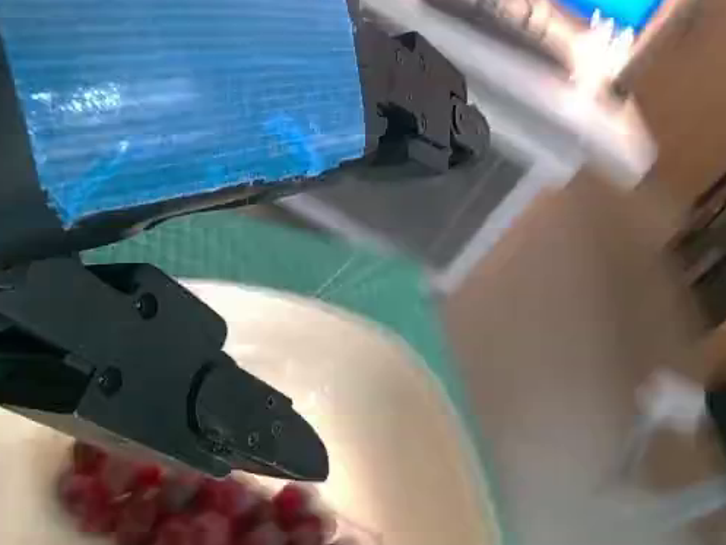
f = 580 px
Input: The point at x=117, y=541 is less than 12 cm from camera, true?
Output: No.
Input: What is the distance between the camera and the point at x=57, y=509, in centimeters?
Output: Roughly 24.8 cm.
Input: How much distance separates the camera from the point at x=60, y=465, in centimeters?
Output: Roughly 25.4 cm.
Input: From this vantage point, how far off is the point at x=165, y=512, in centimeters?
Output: Roughly 24.8 cm.
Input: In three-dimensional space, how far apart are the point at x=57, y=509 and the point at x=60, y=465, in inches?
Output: Roughly 0.7 in.
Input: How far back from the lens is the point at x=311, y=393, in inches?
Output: Roughly 14.8 in.
